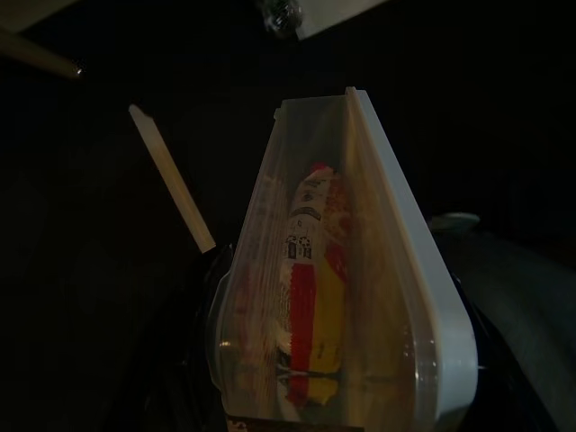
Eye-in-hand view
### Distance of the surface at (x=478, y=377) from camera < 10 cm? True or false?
True.

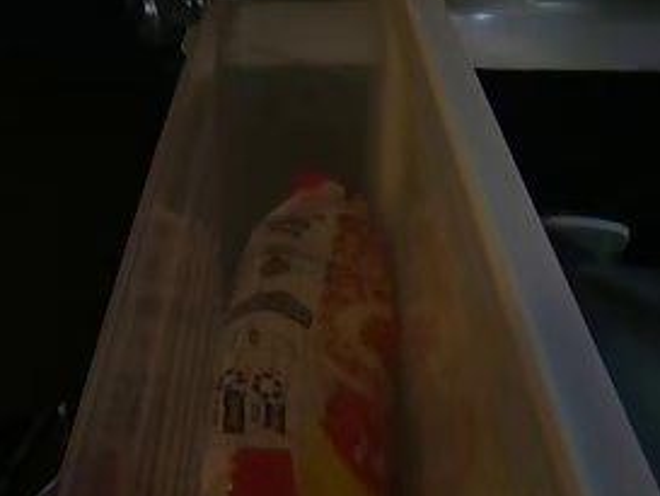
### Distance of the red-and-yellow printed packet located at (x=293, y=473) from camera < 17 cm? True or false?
True.

